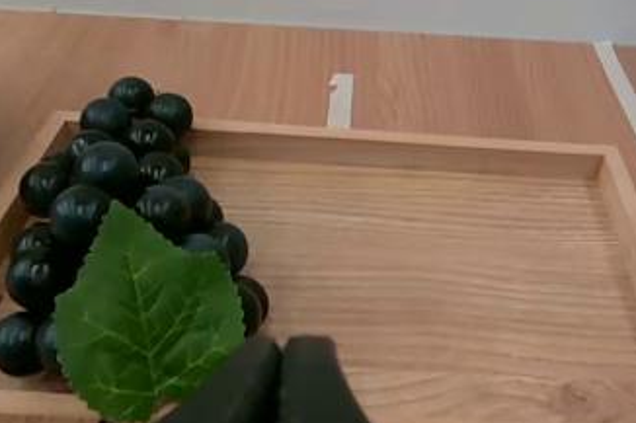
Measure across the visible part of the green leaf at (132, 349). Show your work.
Real size: about 5.0 cm
Edges: (97, 411), (188, 254)
Apparent size = sqrt((188 - 97)^2 + (411 - 254)^2) = 181 px
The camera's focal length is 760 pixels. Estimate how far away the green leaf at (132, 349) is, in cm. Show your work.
Distance = focal length * real size / apparent size = 760 * 5.0 / 181 = 21.0 cm
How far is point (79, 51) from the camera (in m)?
0.443
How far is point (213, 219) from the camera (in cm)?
27.0
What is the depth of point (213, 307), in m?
0.227
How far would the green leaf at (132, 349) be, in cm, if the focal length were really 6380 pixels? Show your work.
Distance = focal length * real size / apparent size = 6380 * 5.0 / 181 = 176.2 cm
